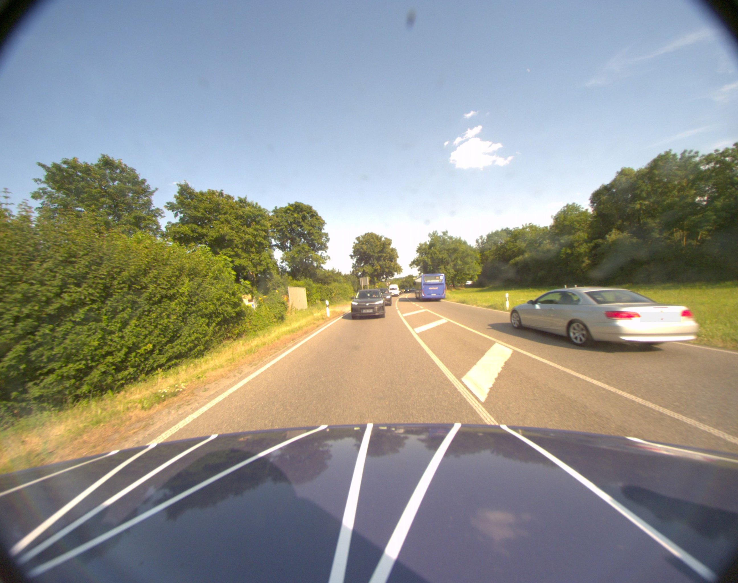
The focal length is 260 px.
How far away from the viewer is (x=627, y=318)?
193 inches

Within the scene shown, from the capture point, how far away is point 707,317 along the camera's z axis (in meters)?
4.20

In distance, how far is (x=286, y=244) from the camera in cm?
4427

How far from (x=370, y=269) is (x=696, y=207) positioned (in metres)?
46.6

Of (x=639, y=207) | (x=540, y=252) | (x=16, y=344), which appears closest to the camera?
(x=16, y=344)

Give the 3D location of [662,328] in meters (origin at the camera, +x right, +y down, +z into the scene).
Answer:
(4.80, 0.55, 4.25)

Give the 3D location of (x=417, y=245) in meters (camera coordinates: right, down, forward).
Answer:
(11.79, -12.14, 64.39)

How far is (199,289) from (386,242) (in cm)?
4880

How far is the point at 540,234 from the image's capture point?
79.1 m

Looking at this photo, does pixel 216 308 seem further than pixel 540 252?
No

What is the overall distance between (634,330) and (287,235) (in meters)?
43.6

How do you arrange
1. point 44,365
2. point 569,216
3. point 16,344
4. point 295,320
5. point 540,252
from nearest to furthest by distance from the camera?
point 16,344 < point 44,365 < point 295,320 < point 569,216 < point 540,252

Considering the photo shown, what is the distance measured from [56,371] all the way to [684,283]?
47.1 metres

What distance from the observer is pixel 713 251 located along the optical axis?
3034 cm

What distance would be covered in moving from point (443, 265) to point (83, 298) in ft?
205

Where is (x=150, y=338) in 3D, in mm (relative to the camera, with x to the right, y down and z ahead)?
(-4578, 916, 5402)

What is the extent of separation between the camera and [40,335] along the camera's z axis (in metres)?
3.86

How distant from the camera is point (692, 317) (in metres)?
4.23

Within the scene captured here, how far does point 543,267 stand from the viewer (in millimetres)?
59302

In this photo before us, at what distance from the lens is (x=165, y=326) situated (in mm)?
5977

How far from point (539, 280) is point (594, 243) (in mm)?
15420

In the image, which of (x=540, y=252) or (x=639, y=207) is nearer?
(x=639, y=207)

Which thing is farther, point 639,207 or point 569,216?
point 569,216
